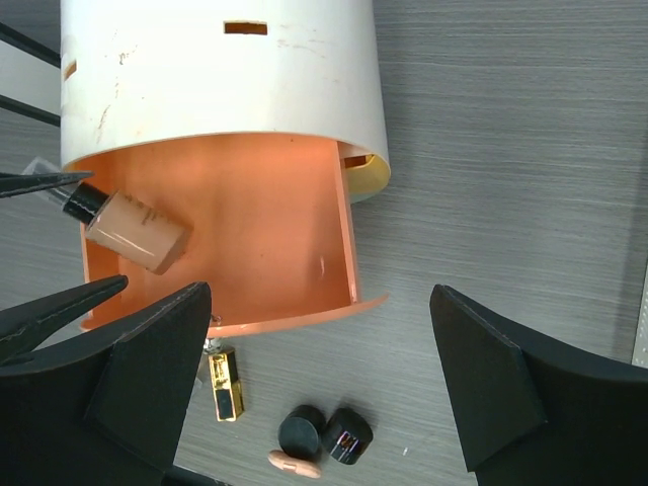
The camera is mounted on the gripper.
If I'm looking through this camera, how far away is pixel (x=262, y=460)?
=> I'd estimate 44.9 centimetres.
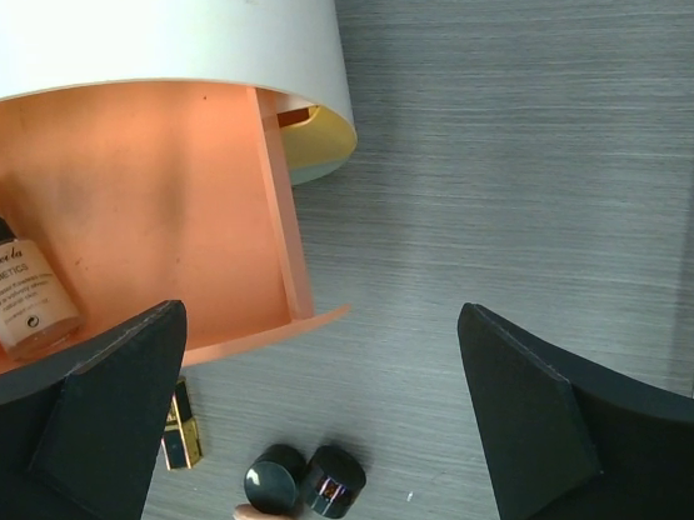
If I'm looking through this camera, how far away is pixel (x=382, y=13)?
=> I'd estimate 38.4 centimetres.
